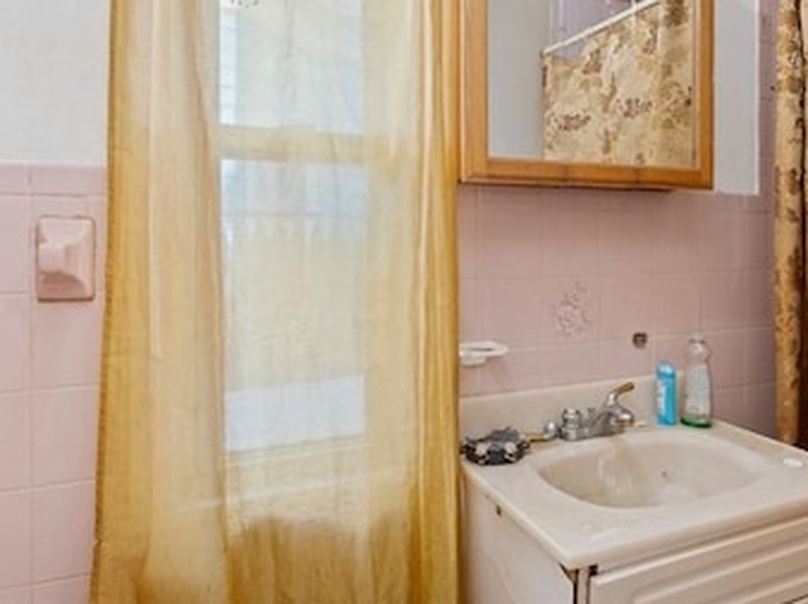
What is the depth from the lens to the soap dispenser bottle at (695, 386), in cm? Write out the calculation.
Edge pixels: (697, 332), (697, 427)
Physical span across the line of sight ≈ 21.2 cm
Span in the image = 427 − 332 = 95 px
Focal length ≈ 620 px
Depth = focal length × physical span ÷ span in the image = 620 × 21.2 ÷ 95 = 138.4 cm
